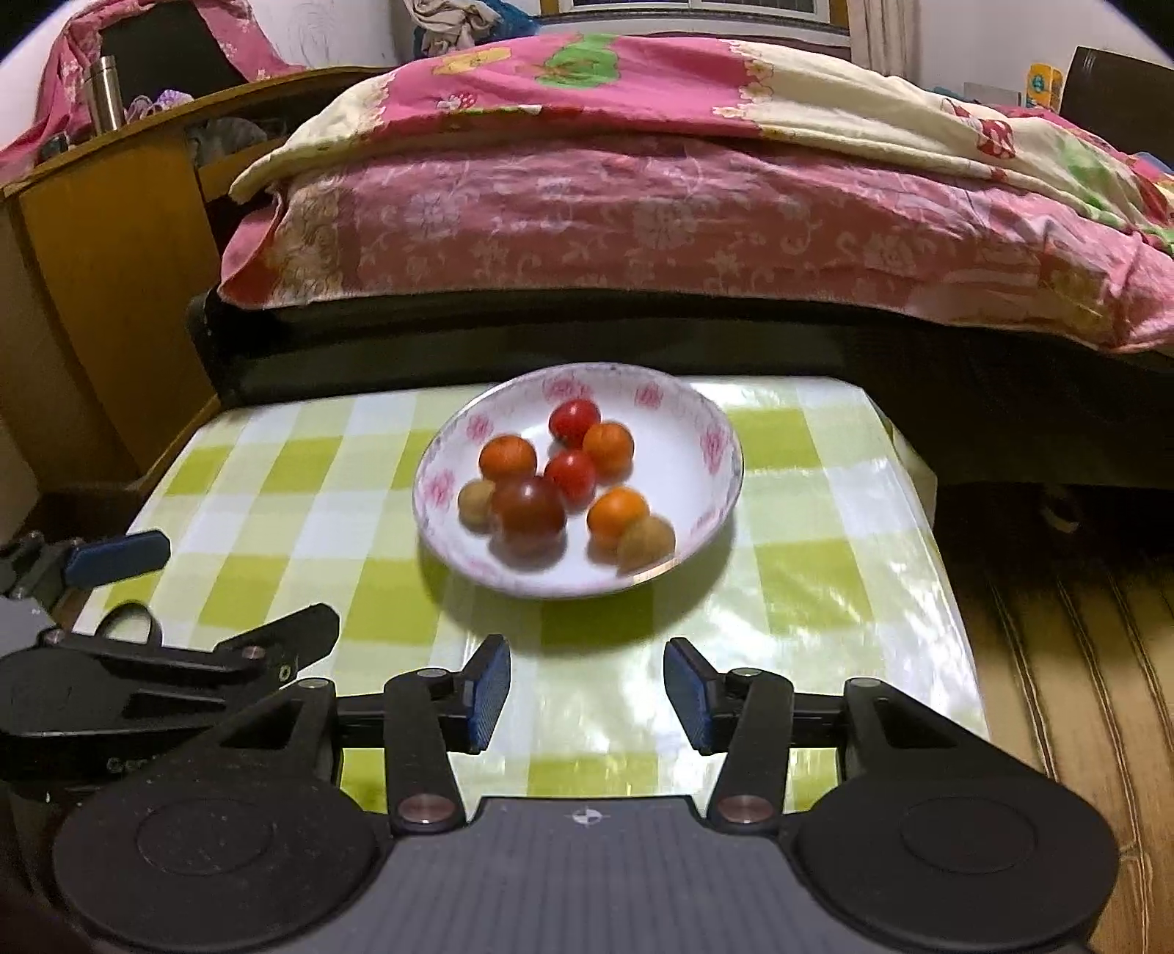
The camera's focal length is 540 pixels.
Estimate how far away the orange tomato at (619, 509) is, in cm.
27.0
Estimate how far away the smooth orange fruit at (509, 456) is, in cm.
31.7
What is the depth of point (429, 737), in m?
0.07
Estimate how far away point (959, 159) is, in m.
0.28
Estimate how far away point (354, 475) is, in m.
0.35
